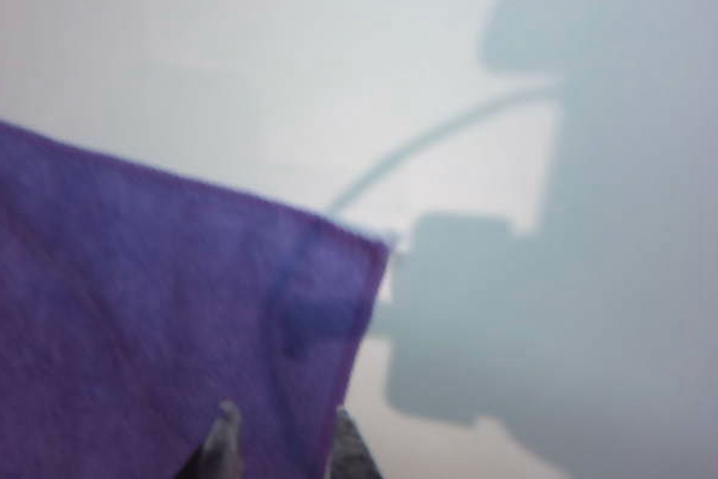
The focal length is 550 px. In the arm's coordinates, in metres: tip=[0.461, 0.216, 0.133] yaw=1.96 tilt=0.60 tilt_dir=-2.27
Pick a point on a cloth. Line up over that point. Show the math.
Cloth: pixel (129, 299)
Spot straight below the gripper: (395, 312)
Offset right in the image ≈ -0.092 m
Offset up in the image ≈ 0.000 m
Image right, in the arm's axes = (cos(yaw), sin(yaw)) = (cos(1.96), sin(1.96)) = (-0.379, 0.925)
Image up, in the arm's axes = (-sin(yaw), cos(yaw)) = (-0.925, -0.379)
Move = offset right · image right + offset up · image up = -0.092 · (-0.379, 0.925) + 0.000 · (-0.925, -0.379) = (0.035, -0.085) m
Target = tip + move = (0.461, 0.216) + (0.035, -0.085) = (0.496, 0.131) m
Distance to move = √(0.035² + (-0.085)²) = 0.092 m
Lined up before the move (within 0.02 m)? 0.092 ≥ 0.02, so no
